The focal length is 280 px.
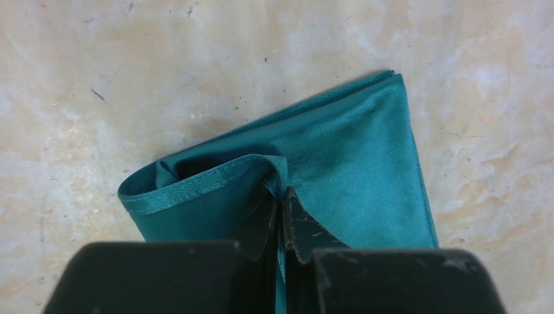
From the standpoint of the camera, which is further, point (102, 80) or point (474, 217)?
point (474, 217)

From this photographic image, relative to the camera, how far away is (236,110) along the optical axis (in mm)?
148

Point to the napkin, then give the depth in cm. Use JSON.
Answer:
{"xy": [340, 157], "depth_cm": 16.0}

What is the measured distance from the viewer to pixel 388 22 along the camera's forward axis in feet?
0.49

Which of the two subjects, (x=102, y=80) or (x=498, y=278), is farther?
(x=498, y=278)

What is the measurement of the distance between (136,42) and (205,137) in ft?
0.18

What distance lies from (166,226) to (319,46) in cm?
12.0

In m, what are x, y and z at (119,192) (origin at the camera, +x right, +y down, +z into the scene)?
(-0.077, 0.017, 0.134)

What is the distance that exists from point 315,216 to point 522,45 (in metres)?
0.16

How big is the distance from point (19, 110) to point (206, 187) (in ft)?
0.31

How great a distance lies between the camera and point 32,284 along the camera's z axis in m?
0.15

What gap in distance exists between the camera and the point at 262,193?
0.15 meters

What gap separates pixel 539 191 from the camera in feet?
0.63

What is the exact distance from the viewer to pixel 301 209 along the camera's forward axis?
0.362 feet

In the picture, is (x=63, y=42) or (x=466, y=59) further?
(x=466, y=59)

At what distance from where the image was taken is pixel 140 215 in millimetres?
136

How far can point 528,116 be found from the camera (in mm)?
176

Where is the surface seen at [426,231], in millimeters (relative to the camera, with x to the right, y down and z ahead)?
(95, 49, 184)
